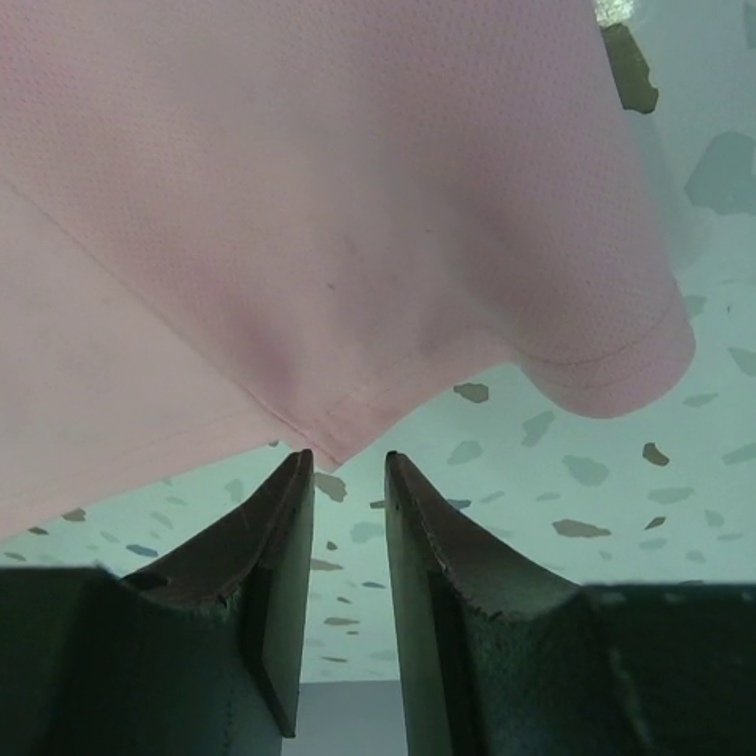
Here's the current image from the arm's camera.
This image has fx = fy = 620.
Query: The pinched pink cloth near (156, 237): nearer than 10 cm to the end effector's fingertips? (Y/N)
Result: Y
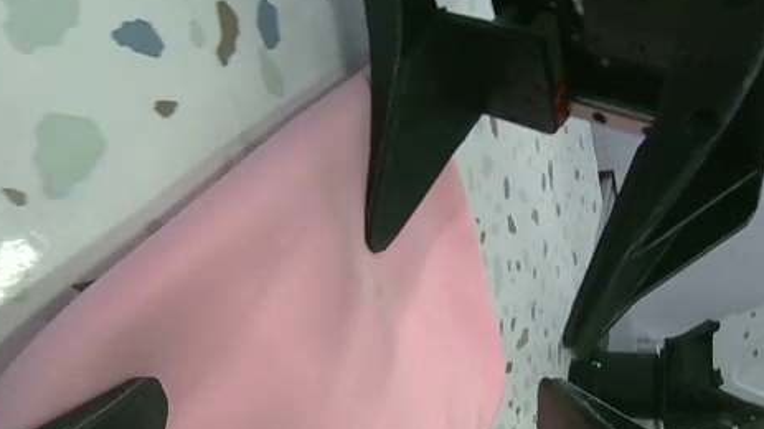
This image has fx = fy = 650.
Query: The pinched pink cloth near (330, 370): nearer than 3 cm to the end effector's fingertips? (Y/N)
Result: N
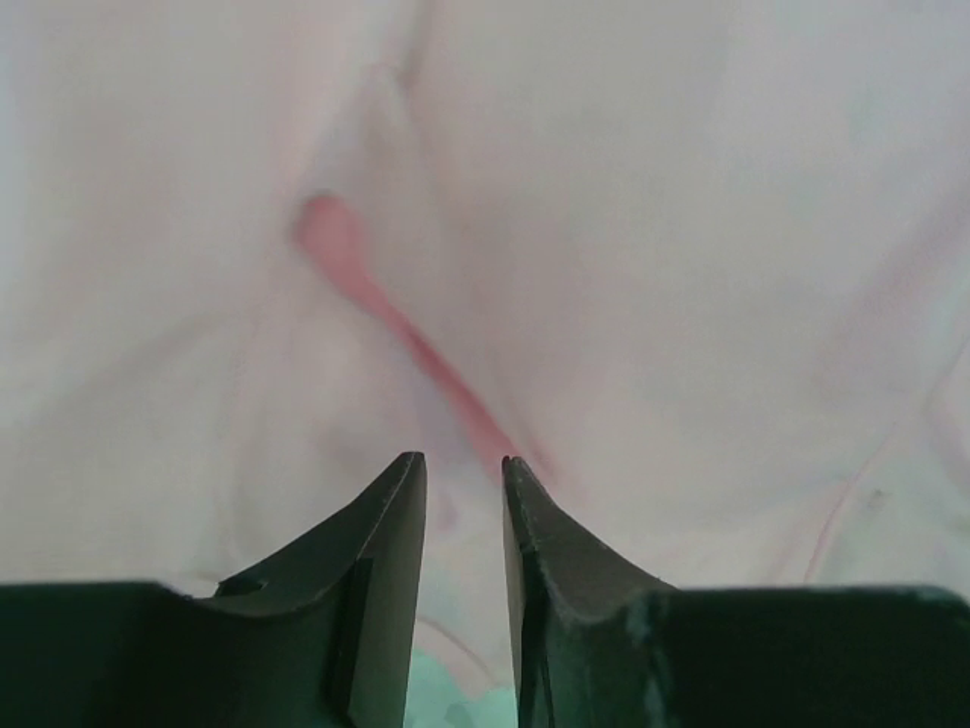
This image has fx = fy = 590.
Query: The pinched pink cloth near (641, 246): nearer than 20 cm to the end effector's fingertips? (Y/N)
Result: Y
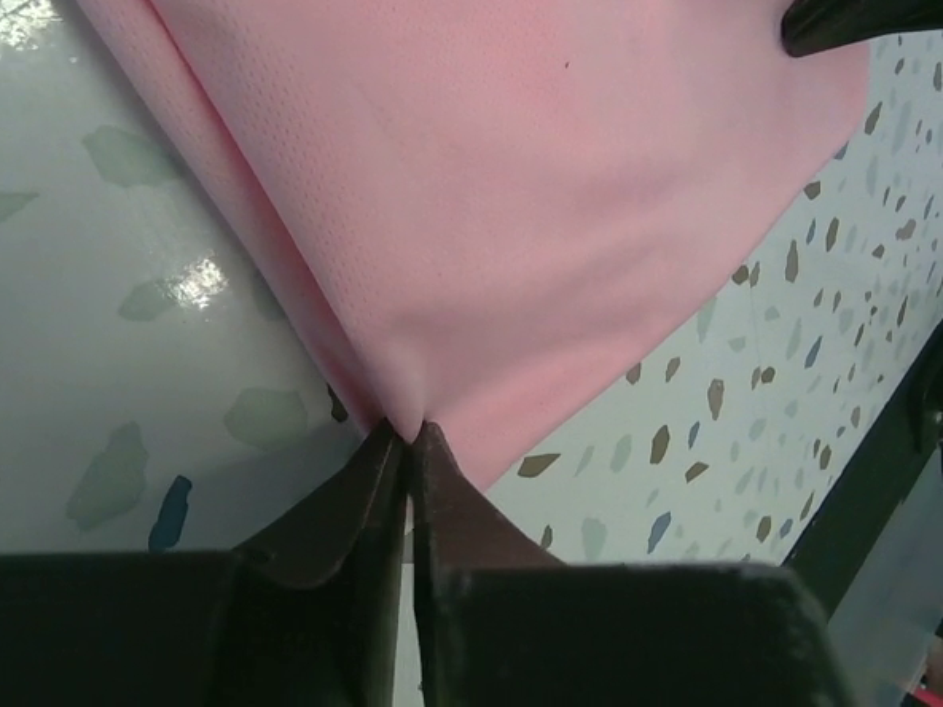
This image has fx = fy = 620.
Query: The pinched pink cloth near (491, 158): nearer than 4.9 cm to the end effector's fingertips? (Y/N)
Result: N
